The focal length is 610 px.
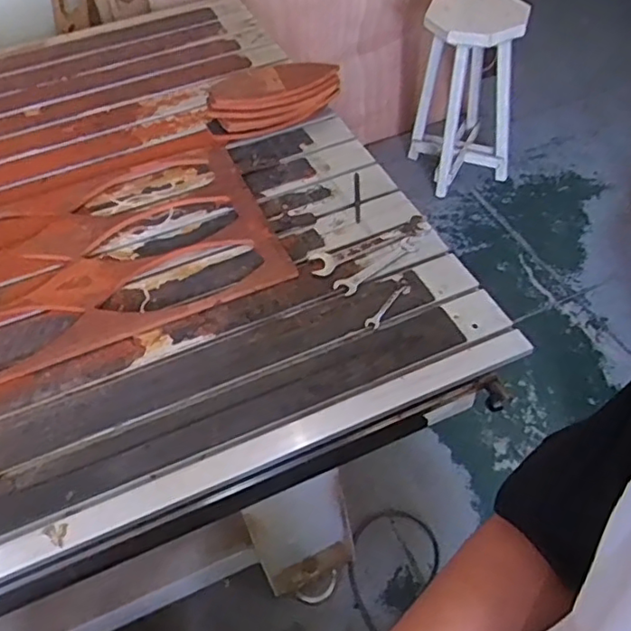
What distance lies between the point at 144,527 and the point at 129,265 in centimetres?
49.7

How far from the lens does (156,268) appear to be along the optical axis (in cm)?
116.2

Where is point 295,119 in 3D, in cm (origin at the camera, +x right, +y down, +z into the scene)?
(-4.7, -45.5, 142.0)

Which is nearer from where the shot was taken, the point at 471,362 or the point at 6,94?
the point at 471,362

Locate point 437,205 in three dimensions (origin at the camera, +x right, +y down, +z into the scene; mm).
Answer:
(463, -415, 2310)

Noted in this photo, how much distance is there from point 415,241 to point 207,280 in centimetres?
39.6

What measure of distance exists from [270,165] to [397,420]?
24.63 inches

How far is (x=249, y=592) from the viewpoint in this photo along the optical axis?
1.451m

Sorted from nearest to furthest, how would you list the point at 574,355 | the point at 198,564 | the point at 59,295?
1. the point at 59,295
2. the point at 198,564
3. the point at 574,355

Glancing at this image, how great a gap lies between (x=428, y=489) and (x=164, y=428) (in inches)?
36.49

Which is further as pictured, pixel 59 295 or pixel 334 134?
pixel 334 134

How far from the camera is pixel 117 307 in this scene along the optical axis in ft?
3.591

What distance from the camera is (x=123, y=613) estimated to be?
1290 millimetres

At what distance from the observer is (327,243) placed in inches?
46.36

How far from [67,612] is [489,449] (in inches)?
43.54

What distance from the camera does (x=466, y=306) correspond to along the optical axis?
105.1 centimetres

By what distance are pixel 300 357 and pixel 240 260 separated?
0.256 m

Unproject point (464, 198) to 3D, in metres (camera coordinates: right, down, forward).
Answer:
(0.561, -0.442, 2.308)

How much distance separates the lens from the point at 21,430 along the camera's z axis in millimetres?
969

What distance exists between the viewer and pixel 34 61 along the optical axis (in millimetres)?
1706

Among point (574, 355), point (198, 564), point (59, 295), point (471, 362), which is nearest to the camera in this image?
point (471, 362)

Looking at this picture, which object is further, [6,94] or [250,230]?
[6,94]

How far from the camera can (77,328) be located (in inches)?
42.23
